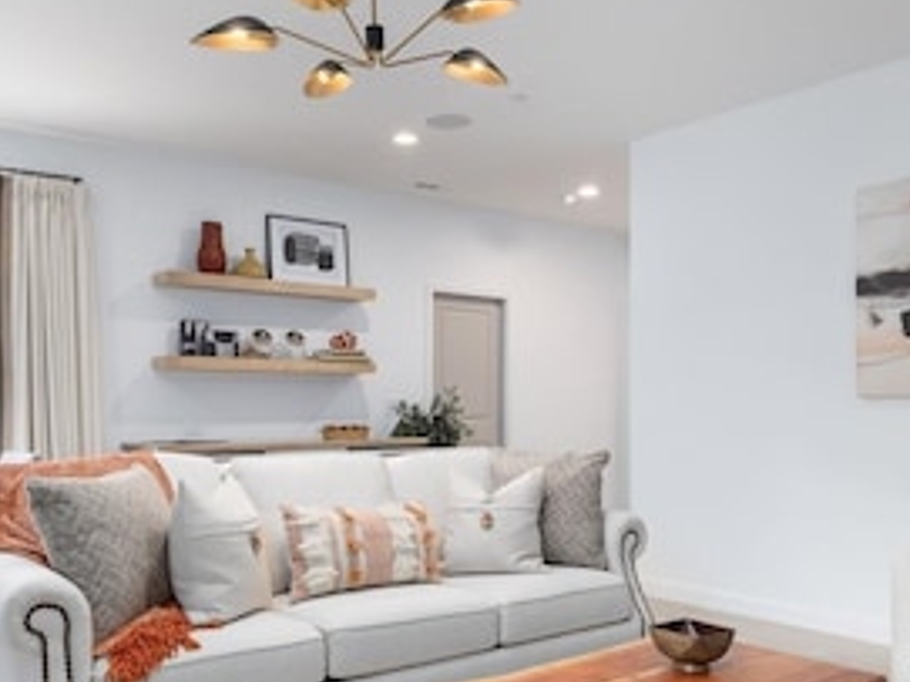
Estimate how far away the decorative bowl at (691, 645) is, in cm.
241.2
